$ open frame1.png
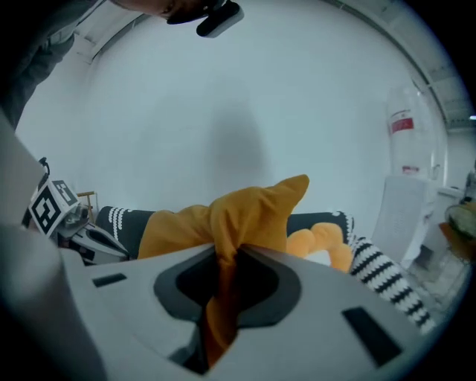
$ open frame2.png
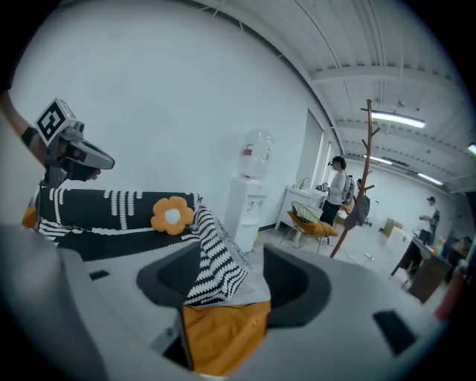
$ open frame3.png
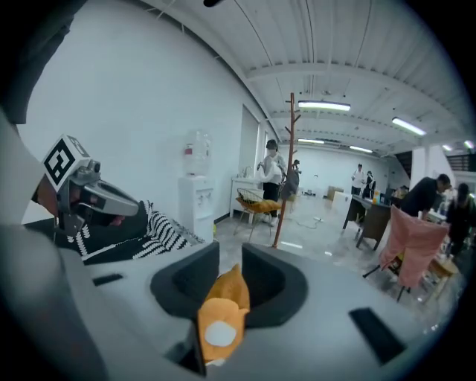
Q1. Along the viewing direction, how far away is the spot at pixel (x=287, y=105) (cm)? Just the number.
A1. 256.6

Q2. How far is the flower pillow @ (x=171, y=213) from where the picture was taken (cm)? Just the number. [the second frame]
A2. 78.8

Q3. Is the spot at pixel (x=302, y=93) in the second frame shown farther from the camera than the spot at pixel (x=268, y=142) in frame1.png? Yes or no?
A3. Yes.

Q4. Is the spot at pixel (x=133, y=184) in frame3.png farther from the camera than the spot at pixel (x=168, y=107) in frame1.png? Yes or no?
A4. Yes.

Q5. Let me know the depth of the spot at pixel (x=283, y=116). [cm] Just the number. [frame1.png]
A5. 38.8

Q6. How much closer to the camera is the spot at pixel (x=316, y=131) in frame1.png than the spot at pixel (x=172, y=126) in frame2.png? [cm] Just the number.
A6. 37.1

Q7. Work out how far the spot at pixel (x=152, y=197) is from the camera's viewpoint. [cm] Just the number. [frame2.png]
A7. 76.9

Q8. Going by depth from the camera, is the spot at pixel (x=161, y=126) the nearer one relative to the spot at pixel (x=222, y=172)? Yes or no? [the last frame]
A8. Yes.

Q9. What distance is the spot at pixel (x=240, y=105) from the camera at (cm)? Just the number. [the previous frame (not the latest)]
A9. 97.4

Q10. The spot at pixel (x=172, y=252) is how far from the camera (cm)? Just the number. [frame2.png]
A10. 6.8

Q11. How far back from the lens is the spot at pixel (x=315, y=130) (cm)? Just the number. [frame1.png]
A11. 37.6

